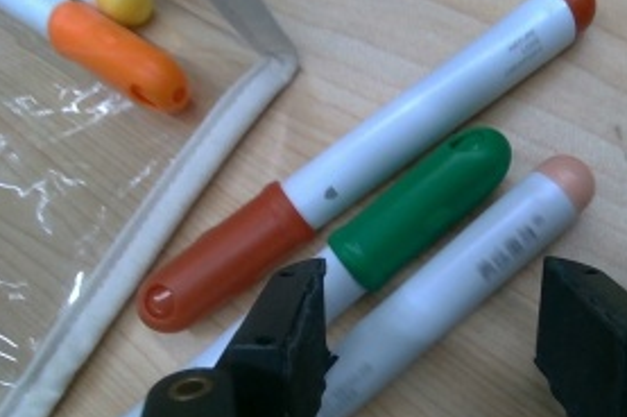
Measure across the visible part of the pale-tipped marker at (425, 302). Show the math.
True size ≈ 1.4 cm
Edge pixels: (408, 282), (449, 330)
Size in the image = √((449 - 408)² + (330 - 282)²) = 63 px
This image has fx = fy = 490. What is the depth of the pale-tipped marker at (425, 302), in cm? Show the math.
Distance from the camera = focal length · true size / size in the image = 490 · 1.4 / 63 = 10.9 cm
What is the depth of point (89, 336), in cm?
12.8
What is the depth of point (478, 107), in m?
0.121
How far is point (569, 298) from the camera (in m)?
0.081
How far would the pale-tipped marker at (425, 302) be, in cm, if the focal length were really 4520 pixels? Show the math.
Distance from the camera = focal length · true size / size in the image = 4520 · 1.4 / 63 = 100.4 cm
